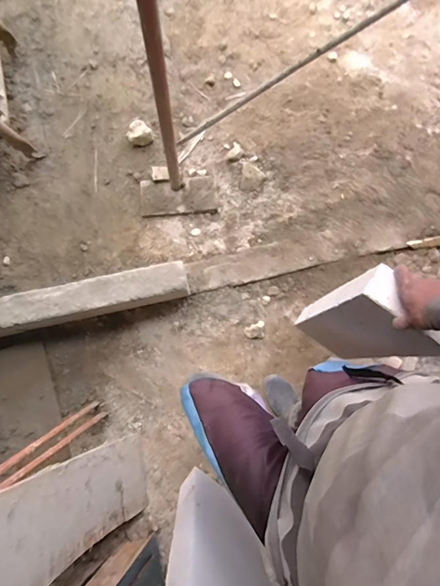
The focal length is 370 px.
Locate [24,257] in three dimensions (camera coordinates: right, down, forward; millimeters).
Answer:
(-753, -136, 1428)

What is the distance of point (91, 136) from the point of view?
60.26 inches

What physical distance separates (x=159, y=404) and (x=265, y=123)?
1.22 m

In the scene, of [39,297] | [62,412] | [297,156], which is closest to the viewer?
[39,297]

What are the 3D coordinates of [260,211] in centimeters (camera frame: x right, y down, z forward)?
(16.4, -32.8, 149.6)

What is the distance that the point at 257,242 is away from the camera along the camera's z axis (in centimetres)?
146.4

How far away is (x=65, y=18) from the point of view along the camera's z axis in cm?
161.8

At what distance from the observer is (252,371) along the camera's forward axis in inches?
54.51

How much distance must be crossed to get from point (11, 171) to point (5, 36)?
52.7cm

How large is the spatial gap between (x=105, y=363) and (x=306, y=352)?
0.76 metres

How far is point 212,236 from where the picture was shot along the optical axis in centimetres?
147.7

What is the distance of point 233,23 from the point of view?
1633mm

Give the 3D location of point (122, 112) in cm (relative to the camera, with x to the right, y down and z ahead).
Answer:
(-41.3, -76.4, 155.7)

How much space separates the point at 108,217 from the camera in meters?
1.50

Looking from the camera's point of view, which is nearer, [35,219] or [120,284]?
[120,284]

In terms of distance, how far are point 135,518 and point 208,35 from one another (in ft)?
6.45

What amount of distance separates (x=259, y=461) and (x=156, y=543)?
3.010ft

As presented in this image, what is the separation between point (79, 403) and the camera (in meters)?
1.36

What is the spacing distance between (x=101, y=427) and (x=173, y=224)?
82.1 cm

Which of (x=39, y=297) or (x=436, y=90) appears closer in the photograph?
(x=39, y=297)

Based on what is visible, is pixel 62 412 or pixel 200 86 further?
pixel 200 86

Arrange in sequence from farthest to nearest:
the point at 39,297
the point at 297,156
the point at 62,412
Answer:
1. the point at 297,156
2. the point at 62,412
3. the point at 39,297

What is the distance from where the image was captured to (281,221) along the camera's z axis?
1481 millimetres
